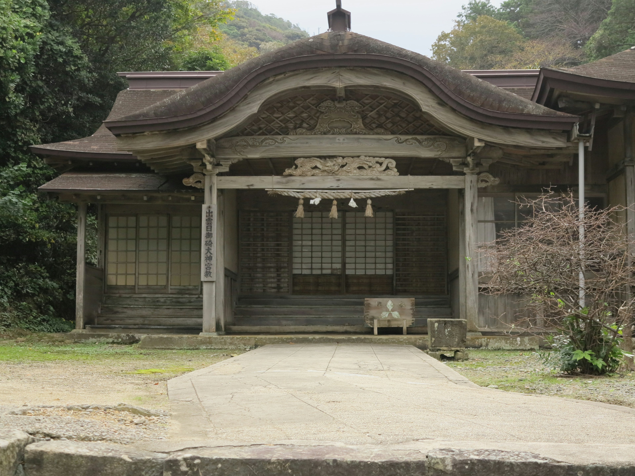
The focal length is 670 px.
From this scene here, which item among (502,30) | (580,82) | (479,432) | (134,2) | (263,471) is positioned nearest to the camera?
(263,471)

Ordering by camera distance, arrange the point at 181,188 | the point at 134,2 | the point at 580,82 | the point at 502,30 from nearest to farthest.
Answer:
the point at 580,82
the point at 181,188
the point at 134,2
the point at 502,30

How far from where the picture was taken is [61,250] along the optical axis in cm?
1895

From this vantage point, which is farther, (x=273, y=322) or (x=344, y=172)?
(x=273, y=322)

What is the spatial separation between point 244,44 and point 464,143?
49449 mm

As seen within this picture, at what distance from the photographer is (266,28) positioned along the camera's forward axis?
74.1 m

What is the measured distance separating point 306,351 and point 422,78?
4.82 m

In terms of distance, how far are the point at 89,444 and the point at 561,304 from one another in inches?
212

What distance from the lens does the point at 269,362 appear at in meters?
7.94

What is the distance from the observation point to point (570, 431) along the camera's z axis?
3.66 metres

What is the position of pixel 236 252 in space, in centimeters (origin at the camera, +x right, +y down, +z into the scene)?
(-177, 31, 1461)

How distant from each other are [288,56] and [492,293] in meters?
5.46

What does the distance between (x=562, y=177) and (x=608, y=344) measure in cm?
627

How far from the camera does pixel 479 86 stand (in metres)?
11.1

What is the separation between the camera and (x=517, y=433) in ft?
11.7

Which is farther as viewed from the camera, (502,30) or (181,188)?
(502,30)

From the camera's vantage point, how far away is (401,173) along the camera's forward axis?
1421 centimetres

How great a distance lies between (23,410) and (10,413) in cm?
13

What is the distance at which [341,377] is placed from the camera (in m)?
6.30

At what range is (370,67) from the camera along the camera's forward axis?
11.1 metres

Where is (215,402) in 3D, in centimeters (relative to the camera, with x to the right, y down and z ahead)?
(-72, 116, 471)

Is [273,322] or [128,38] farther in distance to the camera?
[128,38]

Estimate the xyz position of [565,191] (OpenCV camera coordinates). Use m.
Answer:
(4.75, -0.88, 12.74)
